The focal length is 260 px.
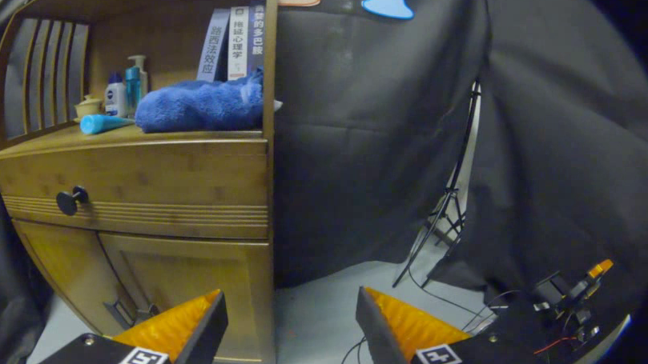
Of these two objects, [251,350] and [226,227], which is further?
[251,350]

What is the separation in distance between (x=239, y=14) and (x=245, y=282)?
0.544m

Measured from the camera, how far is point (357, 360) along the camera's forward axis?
58.3 cm

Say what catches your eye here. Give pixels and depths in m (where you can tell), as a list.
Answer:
- wooden cabinet (193, 274): 0.340 m
- light stand (445, 218)
- blue towel (201, 106): 0.258 m
- dark round knob (71, 200): 0.225 m
- countertop (129, 136): 0.257 m
- small cream jar (87, 107): 0.417 m

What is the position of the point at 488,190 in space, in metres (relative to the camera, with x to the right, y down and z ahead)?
(0.618, 0.027, 0.847)

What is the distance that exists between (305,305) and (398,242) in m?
0.462

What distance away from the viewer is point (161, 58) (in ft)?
1.664

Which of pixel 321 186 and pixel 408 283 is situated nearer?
pixel 321 186

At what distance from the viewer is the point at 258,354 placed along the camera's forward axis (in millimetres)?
473

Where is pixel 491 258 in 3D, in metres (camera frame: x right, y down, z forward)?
(0.681, 0.330, 0.854)

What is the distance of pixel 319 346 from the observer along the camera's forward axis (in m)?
0.628

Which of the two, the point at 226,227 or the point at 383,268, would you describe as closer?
the point at 226,227

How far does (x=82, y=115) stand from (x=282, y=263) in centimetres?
79.3

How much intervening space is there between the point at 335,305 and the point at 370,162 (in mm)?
560

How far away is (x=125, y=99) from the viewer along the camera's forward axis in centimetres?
46.9

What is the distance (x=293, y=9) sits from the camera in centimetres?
54.9

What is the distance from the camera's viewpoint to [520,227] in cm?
75.4

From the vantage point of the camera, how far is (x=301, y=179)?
72.8 cm
